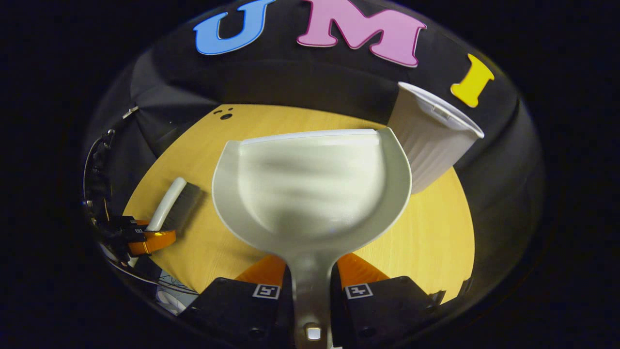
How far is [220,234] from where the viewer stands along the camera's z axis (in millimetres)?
215

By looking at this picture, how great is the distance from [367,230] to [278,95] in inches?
20.59

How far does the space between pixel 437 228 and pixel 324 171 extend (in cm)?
29.3

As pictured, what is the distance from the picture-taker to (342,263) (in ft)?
0.330

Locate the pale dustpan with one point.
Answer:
(312, 189)

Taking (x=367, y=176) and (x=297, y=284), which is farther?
(x=367, y=176)

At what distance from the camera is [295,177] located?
0.170m

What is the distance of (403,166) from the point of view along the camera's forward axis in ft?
0.438

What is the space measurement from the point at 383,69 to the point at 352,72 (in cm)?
9.1

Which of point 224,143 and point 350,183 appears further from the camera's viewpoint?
point 224,143

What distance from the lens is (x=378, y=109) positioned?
404 mm

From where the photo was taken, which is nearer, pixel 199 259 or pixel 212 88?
pixel 199 259

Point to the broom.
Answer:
[169,208]

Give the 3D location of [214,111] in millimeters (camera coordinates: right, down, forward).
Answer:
(-392, -309, 483)

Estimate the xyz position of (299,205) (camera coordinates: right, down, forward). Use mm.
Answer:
(-12, 32, 159)

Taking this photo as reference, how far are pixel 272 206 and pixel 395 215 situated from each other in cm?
12.3

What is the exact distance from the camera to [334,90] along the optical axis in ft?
1.284

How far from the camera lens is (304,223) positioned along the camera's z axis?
15.1cm

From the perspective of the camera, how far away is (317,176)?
167mm

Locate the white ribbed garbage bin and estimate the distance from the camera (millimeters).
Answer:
[431,140], 181 millimeters
